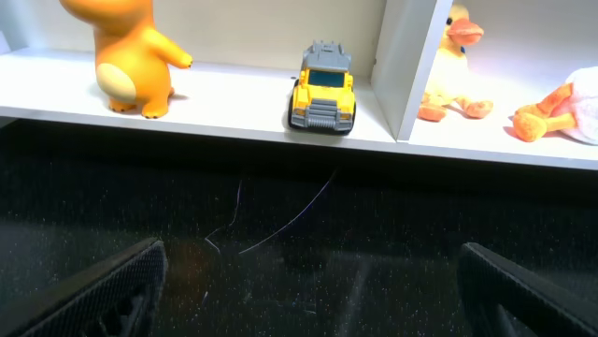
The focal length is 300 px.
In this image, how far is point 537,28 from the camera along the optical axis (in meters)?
0.37

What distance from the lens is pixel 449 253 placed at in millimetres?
308

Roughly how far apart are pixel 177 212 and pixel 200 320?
130 millimetres

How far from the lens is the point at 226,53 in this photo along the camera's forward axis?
0.44 metres

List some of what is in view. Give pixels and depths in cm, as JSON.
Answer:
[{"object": "white shelf", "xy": [234, 103], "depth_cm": 33.8}]

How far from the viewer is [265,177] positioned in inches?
15.42

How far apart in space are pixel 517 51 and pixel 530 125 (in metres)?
0.15

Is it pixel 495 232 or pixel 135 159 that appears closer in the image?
pixel 495 232

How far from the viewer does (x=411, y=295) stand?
263 millimetres

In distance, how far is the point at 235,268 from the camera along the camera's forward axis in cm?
27.4

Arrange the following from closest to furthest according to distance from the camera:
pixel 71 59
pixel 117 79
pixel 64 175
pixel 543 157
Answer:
pixel 117 79 < pixel 543 157 < pixel 64 175 < pixel 71 59

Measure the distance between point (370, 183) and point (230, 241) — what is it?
196 mm

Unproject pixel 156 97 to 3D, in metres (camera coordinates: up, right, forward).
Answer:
(0.069, -0.131, 0.290)

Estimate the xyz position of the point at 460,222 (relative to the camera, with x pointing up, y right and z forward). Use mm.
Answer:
(-61, 193, 347)

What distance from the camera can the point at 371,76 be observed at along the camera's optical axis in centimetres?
41.7

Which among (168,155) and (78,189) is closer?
(78,189)

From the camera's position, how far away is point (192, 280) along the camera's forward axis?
0.850 ft

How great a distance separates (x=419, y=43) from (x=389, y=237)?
0.19 metres
